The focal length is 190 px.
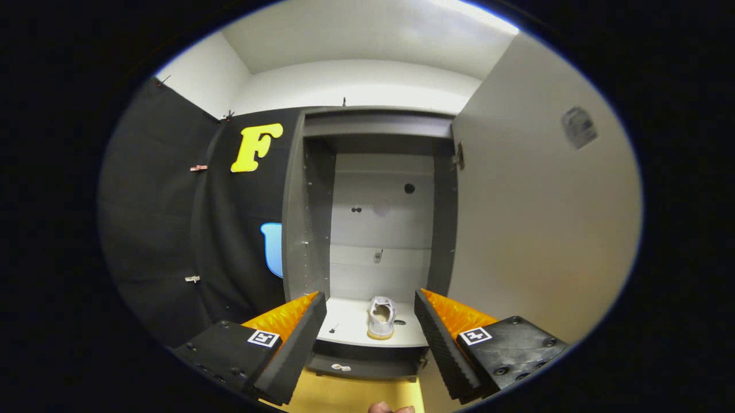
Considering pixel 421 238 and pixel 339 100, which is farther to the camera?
pixel 339 100

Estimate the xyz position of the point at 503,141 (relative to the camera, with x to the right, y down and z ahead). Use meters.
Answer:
(0.168, -0.107, 0.182)

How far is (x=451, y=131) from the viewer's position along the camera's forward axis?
360mm

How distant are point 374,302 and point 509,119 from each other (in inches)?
23.84

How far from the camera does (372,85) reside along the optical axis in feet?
2.821

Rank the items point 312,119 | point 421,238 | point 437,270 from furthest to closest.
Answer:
point 421,238 → point 437,270 → point 312,119

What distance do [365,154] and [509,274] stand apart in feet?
1.919

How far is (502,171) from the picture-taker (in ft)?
0.646

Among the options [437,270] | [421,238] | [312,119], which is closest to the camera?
[312,119]

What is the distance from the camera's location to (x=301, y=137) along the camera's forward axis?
0.382m

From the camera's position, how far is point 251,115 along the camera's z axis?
0.752 metres

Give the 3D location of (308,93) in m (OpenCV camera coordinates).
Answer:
(-0.379, -0.816, 0.838)

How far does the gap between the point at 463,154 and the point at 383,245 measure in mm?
414

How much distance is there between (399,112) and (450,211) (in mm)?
289

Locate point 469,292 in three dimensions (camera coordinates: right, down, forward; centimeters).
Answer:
(16.4, 15.2, 26.1)

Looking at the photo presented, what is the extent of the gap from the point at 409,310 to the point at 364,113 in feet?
2.171

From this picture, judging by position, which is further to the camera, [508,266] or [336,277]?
[336,277]

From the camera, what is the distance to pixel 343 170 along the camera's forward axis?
2.065 ft

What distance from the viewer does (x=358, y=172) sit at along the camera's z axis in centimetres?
62.6

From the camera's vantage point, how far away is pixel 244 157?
2.393 ft

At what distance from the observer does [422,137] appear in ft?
1.250

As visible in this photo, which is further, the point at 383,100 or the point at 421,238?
the point at 383,100

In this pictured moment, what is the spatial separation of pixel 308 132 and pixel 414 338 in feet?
2.087
